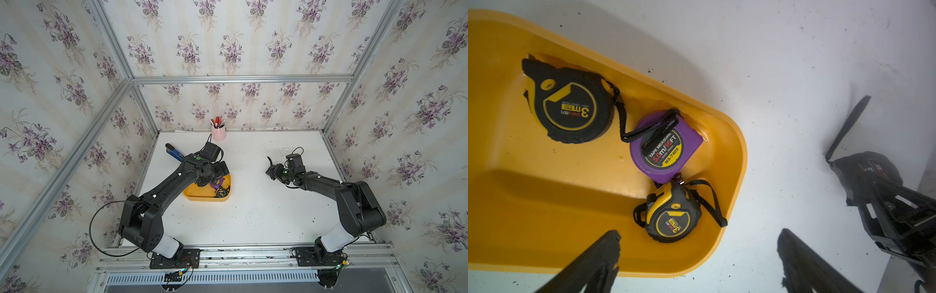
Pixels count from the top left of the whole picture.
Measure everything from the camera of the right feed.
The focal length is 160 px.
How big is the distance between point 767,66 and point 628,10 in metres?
0.188

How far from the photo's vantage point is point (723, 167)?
0.655 feet

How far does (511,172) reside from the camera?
0.532 feet

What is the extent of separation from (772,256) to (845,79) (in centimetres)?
32.8

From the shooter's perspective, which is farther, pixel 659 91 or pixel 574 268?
pixel 659 91

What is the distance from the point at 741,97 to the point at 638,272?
8.87 inches

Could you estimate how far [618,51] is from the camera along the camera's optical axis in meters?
0.177

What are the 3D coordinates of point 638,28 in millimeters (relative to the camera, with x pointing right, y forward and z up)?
(-67, 179, 119)

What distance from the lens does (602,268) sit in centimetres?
7.9

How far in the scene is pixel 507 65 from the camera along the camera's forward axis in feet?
0.478

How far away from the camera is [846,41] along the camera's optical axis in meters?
0.278

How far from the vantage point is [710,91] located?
0.216 meters

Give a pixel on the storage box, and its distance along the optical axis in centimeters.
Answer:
(543, 190), 17.3 centimeters

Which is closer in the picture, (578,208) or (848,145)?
(578,208)

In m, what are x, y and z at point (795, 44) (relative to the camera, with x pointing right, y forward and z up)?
(0.144, 0.246, 0.140)

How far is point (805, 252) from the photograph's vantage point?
0.075 metres

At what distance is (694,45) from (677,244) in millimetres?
225

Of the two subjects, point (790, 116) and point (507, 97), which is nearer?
point (507, 97)
